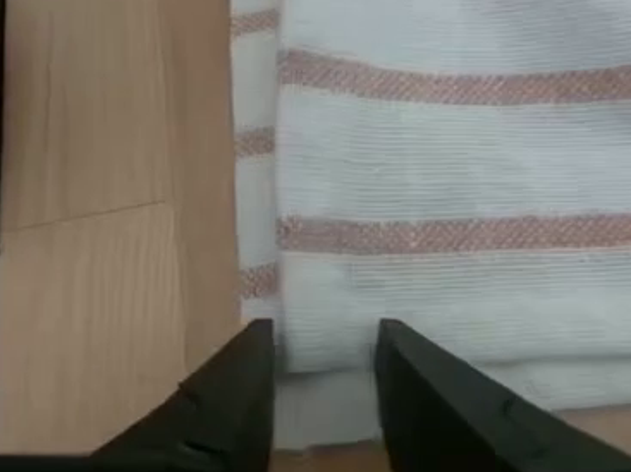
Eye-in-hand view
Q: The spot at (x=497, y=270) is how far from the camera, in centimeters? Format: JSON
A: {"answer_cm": 11.2}
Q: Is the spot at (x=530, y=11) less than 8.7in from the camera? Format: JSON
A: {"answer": true}
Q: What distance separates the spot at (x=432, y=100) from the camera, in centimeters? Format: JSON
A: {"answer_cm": 12.4}
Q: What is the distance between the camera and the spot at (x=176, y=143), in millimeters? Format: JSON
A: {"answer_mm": 133}
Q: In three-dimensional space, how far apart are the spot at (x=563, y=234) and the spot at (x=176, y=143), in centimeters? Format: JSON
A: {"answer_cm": 8.7}
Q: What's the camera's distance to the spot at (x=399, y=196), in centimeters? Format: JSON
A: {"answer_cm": 11.7}
